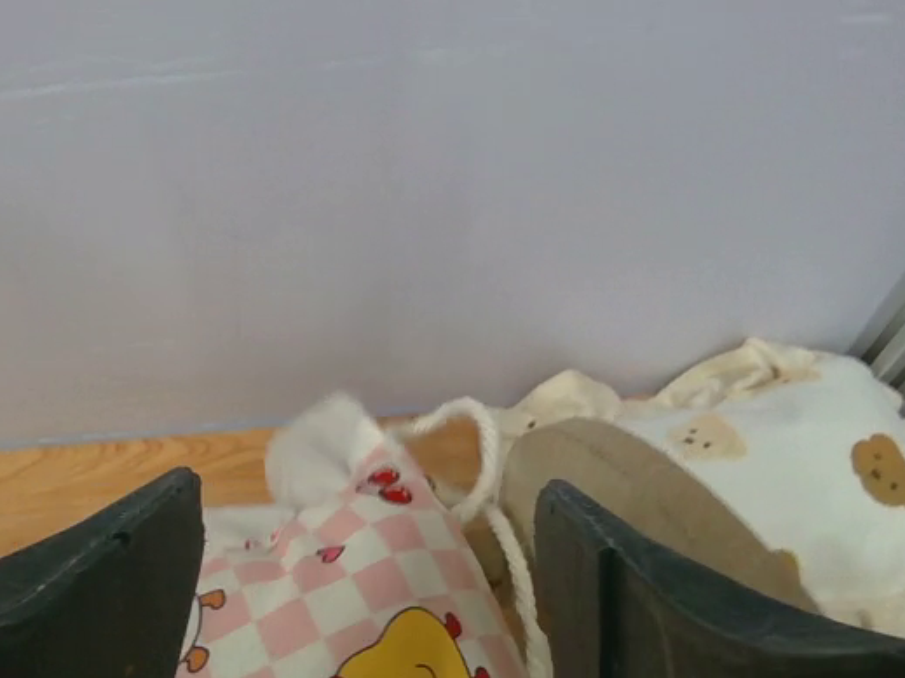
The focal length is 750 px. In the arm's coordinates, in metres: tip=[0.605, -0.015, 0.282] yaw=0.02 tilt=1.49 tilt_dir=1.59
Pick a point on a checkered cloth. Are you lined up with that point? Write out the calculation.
Checkered cloth: at (365, 558)
Spot straight below the gripper: (392, 622)
Offset right in the picture ≈ -0.009 m
Offset up in the picture ≈ 0.022 m
Picture right, in the arm's axes = (cos(yaw), sin(yaw)) = (cos(0.02), sin(0.02)) = (1.000, 0.020)
Picture up, in the arm's axes = (-sin(yaw), cos(yaw)) = (-0.020, 1.000)
Move = offset right × picture right + offset up × picture up = -0.009 × (1.000, 0.020) + 0.022 × (-0.020, 1.000) = (-0.009, 0.022) m
New position = tip + move = (0.605, -0.015) + (-0.009, 0.022) = (0.596, 0.007) m
Distance to move = √((-0.009)² + 0.022²) = 0.024 m
Lined up (within 0.02 m)? 0.024 ≥ 0.02, so no
